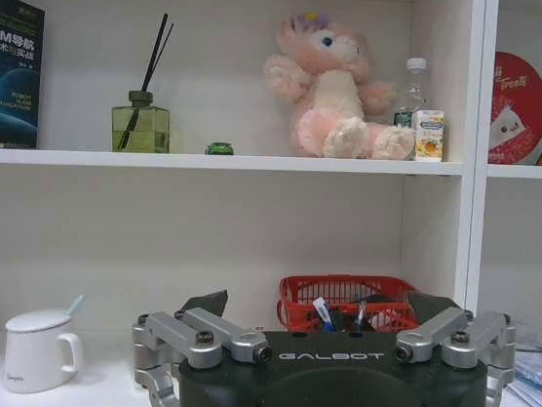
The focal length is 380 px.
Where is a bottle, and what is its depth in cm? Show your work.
Location: (140, 125)
Edges: (112, 122), (169, 122)
Apparent size = 169 - 112 = 57 px
Real size: about 9.9 cm
Depth = focal length * real size / apparent size = 380 * 9.9 / 57 = 66.0 cm
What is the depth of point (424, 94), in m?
0.65
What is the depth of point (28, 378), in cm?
53.9
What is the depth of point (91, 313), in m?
0.76
